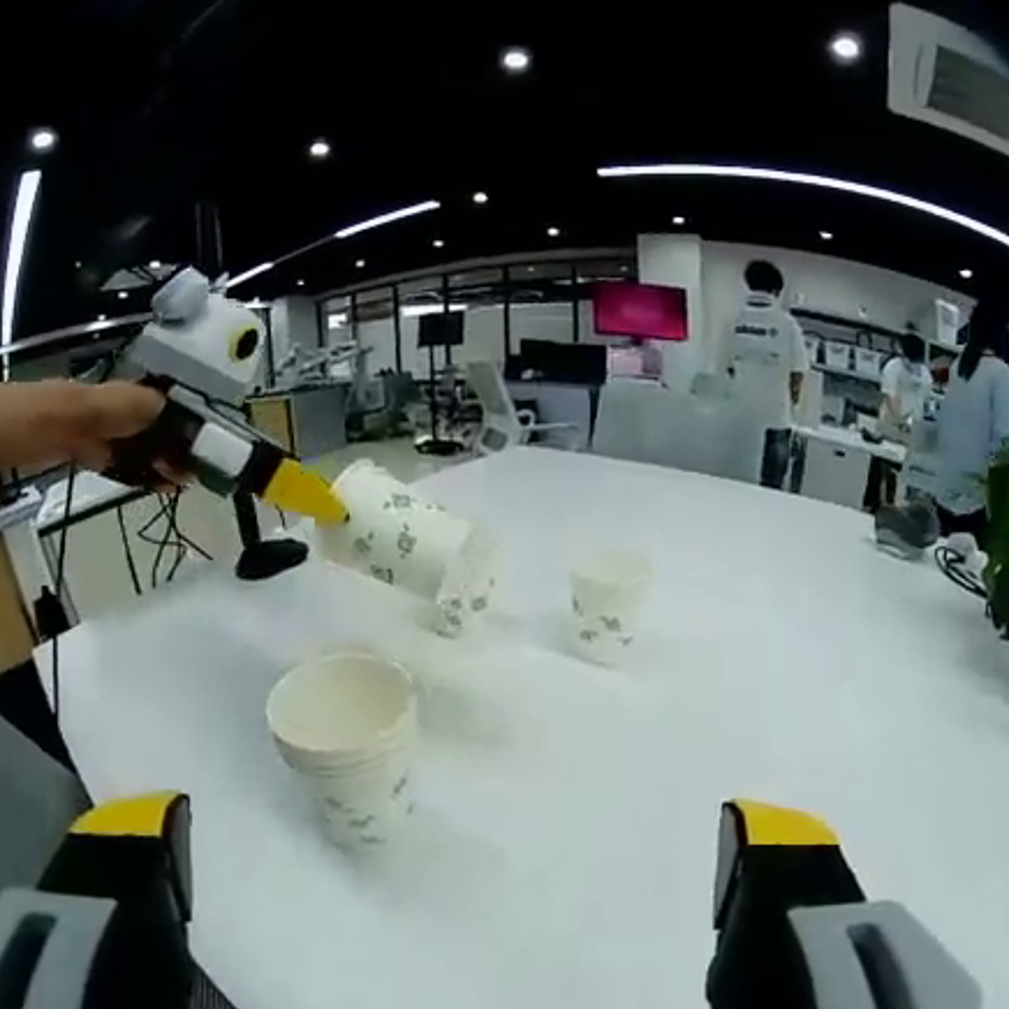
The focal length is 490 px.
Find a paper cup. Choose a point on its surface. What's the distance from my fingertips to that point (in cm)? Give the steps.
Where the fingertips would meet: pixel (491, 765), depth ≈ 12.8 cm
Paper cup: pixel (399, 540), depth ≈ 28.0 cm
Forward = object depth - fingertip depth = 28.0 - 12.8 = 15.2 cm
Right of the fingertips ≈ -4.1 cm
Down from the fingertips ≈ -7.1 cm
Total distance = sqrt(forward^2 + right^2 + down^2) = sqrt(15.2^2 + (-4.1)^2 + (-7.1)^2) = 17.3 cm
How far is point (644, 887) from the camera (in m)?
0.21
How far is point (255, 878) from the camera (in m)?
0.22
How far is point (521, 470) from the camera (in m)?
1.06
